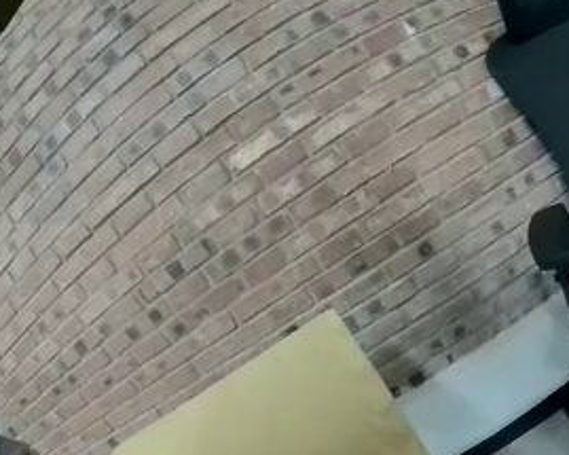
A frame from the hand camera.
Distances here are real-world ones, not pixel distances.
Prompt: How far are point column 379, row 265 and point column 125, row 369 from each other? A rough figure will do.
Response: roughly 74 cm

Prompt: How far back from the lens is point column 49, row 413? A rough figure will do.
Response: roughly 76 cm

Prompt: What's the depth to point column 87, row 216? A rough figure will do.
Response: roughly 75 cm

Prompt: In this picture, how far from the camera is point column 379, row 265? A rough figure will do.
Response: roughly 76 cm

Prompt: How distant is point column 49, row 413 from point column 529, row 255? A rough figure will do.
Response: roughly 153 cm

